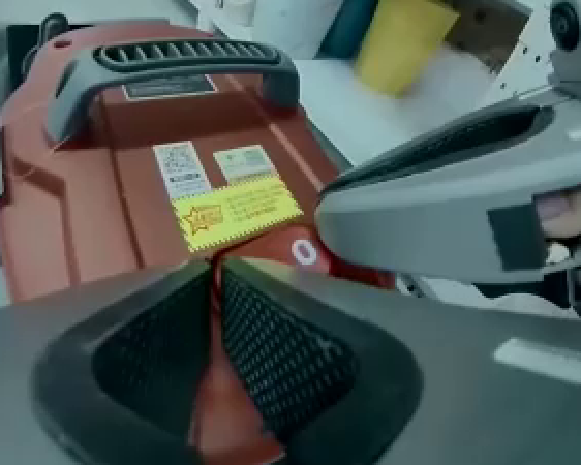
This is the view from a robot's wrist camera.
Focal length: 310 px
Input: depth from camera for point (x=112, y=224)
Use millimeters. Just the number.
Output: 115
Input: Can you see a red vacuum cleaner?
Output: Yes.
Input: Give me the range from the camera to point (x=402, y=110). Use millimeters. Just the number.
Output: 829
